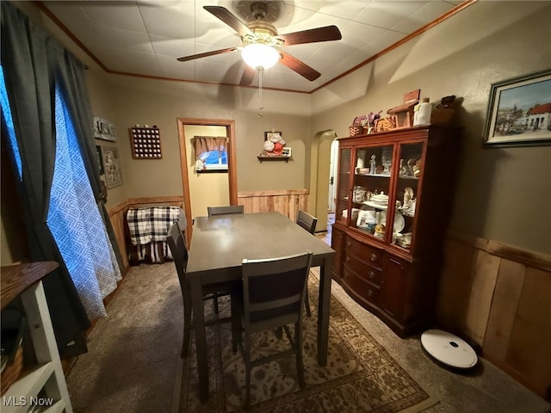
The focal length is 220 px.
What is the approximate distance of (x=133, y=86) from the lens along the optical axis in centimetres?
303

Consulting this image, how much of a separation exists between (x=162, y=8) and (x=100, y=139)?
1592 mm

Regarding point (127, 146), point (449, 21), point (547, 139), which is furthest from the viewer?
point (127, 146)

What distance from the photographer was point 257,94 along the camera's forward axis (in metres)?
3.53

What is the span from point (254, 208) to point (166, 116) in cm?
191

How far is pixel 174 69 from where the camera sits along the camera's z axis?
2.79m

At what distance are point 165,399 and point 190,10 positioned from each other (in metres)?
2.65

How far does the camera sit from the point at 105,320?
204 centimetres

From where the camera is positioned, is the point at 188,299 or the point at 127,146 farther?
the point at 127,146

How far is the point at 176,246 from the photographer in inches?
61.6

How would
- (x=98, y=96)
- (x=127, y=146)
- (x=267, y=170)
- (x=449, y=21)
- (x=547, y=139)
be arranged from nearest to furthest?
1. (x=547, y=139)
2. (x=449, y=21)
3. (x=98, y=96)
4. (x=127, y=146)
5. (x=267, y=170)

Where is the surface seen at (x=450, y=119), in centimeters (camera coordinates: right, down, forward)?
(129, -64, 165)

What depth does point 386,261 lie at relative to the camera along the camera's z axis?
1963 mm

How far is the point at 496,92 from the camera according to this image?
1.49 m

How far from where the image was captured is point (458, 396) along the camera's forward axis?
1388 mm

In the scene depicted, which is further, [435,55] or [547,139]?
[435,55]

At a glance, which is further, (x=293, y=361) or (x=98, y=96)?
(x=98, y=96)

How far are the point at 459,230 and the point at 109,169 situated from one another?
357cm

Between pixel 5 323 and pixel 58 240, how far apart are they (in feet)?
2.99

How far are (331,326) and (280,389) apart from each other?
737mm

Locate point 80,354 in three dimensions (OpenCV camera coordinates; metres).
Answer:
(-1.45, 1.10, 1.67)

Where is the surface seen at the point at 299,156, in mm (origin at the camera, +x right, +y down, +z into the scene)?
(422, -897, 4000)

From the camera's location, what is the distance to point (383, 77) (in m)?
2.35
